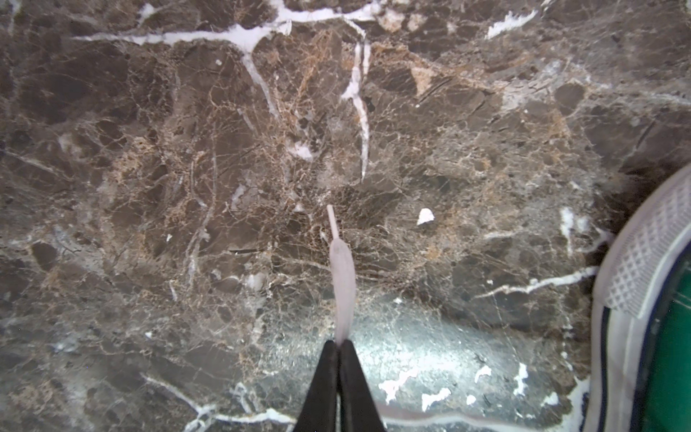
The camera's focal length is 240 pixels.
What's the distance from my viewpoint to the point at (315, 335)? Its depth is about 15.4 cm.
Say the depth of the point at (137, 117). It's roughly 14.5 cm from the lens.
Estimate the distance from the camera to the point at (542, 240). Roughly 14.6 cm from the viewpoint.
Find the distance between the point at (542, 240) and the point at (137, 117). About 25.3 cm.
How far is the point at (483, 386) from where the picture was taken? Looks like 15.5 cm.
camera to the point at (229, 329) distance pls 15.5 cm.
Estimate how far from the lens the point at (579, 358) is. It's 15.2 cm away.
I'd like the distance from the camera to the point at (375, 111). 14.2 cm.
